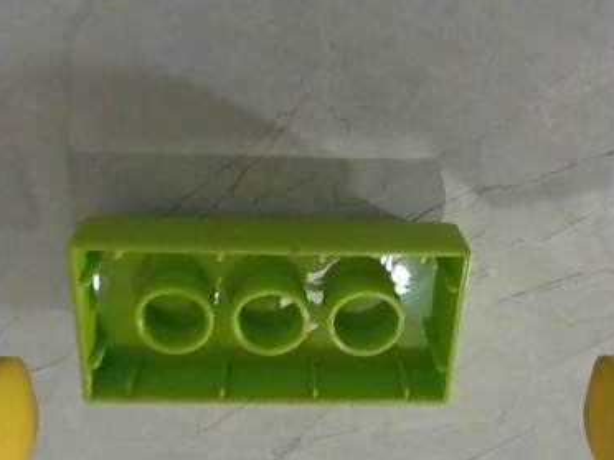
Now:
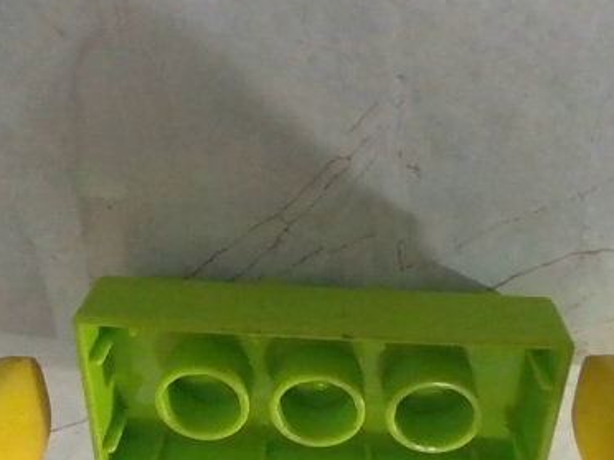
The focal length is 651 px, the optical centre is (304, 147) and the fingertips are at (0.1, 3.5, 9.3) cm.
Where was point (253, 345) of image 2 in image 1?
[215, 264]
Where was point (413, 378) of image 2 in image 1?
[348, 291]
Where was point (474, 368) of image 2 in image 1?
[398, 285]
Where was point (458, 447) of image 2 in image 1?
[386, 350]
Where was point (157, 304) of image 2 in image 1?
[135, 232]
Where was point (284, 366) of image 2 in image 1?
[241, 288]
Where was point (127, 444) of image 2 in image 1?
[109, 365]
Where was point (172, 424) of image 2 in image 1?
[147, 340]
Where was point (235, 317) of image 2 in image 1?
[200, 241]
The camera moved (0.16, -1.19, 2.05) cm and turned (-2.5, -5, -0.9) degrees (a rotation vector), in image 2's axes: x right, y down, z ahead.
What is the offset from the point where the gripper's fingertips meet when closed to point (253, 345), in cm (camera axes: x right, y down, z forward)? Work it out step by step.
In image 1: (215, 264)
Lens distortion: small
Without the rotation = (215, 264) rotated by (2.5, 5, 0.9) degrees = (271, 233)
Parallax in y = 233 − 345 = -112 px
Pixels from centre = 233 − 147 = 86 px
Depth = (focal length × move down − pixels from centre × move ahead) / parallax = (651 × (-1.19) − 86 × 2.05) / (-112) = (-774.69 − 176.3) / (-112) = -950.99 / (-112) = 8.5 cm
Right of the camera = (x − centre x) × depth / focal length = (253 − 304) × 8.5 / 651 = -0.7 cm
Down from the camera = (y − centre y) × depth / focal length = (345 − 147) × 8.5 / 651 = 2.6 cm
Offset = (right, down, depth) − fingertips = (-0.7, 2.6, 8.5) − (0.1, 3.5, 9.3) = (-0.8, -0.9, -0.8) cm
Would the fingertips close on that exact spot? maybe
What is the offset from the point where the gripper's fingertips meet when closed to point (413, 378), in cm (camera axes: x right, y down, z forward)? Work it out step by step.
In image 1: (348, 291)
Lens distortion: small
Without the rotation = (348, 291) rotated by (2.5, 5, 0.9) degrees = (403, 264)
Parallax in y = 264 − 378 = -114 px
Pixels from centre = 264 − 147 = 117 px
Depth = (focal length × move down − pixels from centre × move ahead) / parallax = (651 × (-1.19) − 117 × 2.05) / (-114) = (-774.69 − 239.85) / (-114) = -1014.54 / (-114) = 8.9 cm
Right of the camera = (x − centre x) × depth / focal length = (413 − 304) × 8.9 / 651 = 1.5 cm
Down from the camera = (y − centre y) × depth / focal length = (378 − 147) × 8.9 / 651 = 3.2 cm
Offset = (right, down, depth) − fingertips = (1.5, 3.2, 8.9) − (0.1, 3.5, 9.3) = (1.4, -0.3, -0.4) cm
Would the fingertips close on that exact spot? yes
